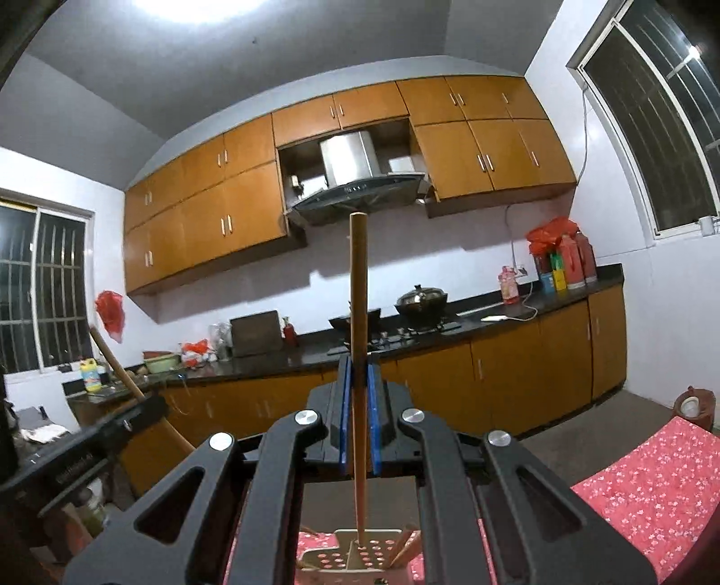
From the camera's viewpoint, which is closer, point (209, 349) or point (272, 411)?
point (272, 411)

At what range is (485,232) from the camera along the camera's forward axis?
6.033 feet

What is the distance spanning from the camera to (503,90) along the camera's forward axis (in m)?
1.46

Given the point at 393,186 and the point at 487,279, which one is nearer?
the point at 393,186

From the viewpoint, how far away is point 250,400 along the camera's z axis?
1388 millimetres

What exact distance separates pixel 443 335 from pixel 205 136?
7.344 ft

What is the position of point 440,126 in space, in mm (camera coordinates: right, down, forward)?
(523, -1071, 1515)

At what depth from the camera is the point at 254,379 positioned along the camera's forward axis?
4.553ft

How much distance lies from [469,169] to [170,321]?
268.2cm

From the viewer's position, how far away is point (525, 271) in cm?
179.1

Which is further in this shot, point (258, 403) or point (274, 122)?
point (274, 122)

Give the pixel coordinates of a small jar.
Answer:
(692, 405)

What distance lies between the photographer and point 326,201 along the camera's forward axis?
5.029ft

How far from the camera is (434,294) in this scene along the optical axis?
1.51m

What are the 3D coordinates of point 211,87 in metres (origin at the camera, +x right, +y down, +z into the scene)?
(-1.094, -1.508, 1.413)

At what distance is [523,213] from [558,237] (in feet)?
1.28

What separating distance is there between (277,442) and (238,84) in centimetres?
230.6

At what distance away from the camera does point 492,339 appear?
1.27 m
